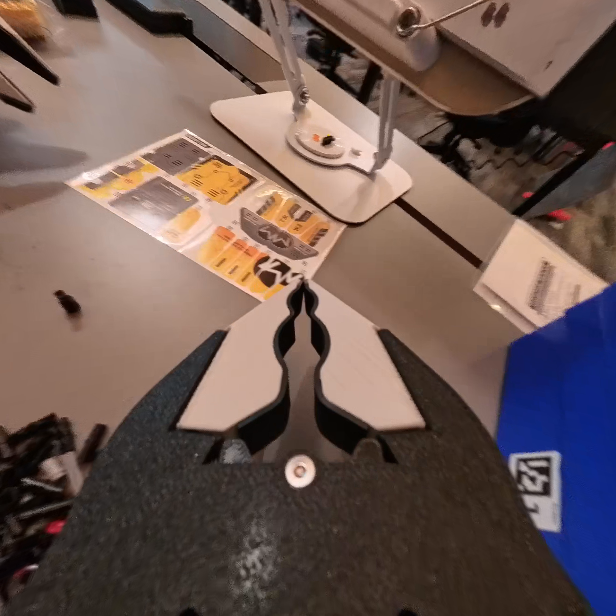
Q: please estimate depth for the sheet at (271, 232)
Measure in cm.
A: 22.8cm
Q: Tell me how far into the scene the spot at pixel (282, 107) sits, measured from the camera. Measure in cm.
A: 34.0cm
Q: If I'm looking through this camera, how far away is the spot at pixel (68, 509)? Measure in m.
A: 0.107m
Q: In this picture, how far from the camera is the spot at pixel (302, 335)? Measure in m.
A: 0.186m
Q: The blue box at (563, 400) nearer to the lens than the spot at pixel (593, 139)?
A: yes
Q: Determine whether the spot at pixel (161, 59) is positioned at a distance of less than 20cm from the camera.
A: no
